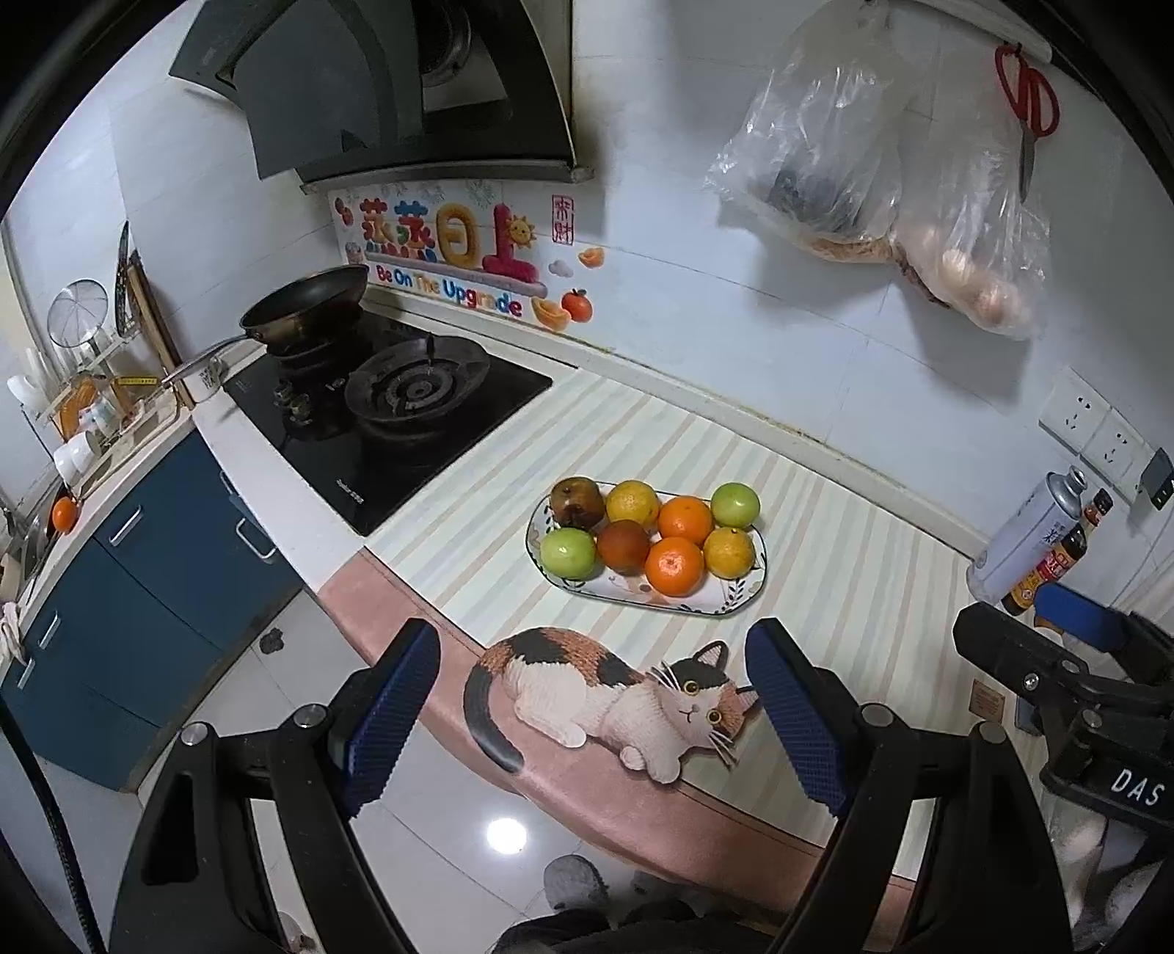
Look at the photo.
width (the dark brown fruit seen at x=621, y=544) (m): 0.055
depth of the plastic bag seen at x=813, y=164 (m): 0.279
